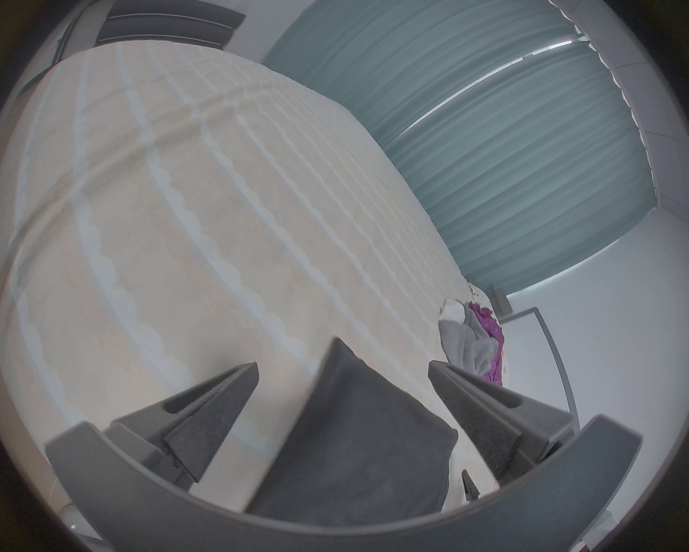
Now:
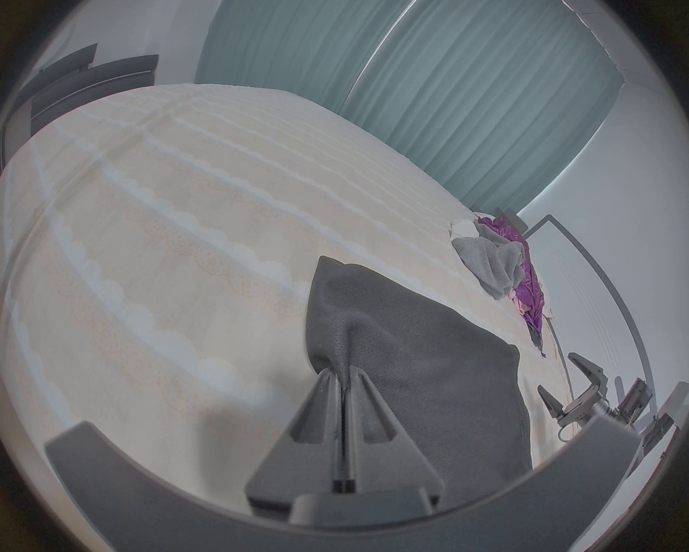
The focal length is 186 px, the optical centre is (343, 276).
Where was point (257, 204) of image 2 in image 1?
[294, 268]
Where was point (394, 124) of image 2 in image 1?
[428, 177]
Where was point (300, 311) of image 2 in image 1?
[309, 385]
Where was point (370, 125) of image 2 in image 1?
[406, 170]
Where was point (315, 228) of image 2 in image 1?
[336, 304]
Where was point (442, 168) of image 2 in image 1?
[455, 232]
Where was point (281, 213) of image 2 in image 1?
[312, 283]
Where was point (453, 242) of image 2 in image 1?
[440, 322]
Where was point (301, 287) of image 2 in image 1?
[313, 365]
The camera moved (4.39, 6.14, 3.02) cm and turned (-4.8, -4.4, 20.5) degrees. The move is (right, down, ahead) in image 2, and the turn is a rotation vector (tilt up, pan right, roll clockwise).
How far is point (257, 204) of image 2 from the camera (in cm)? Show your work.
In image 1: (294, 268)
Lens distortion: too large to triangulate
Depth: about 16.2 cm
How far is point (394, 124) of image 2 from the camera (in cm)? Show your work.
In image 1: (428, 177)
Lens distortion: too large to triangulate
Depth: about 109.3 cm
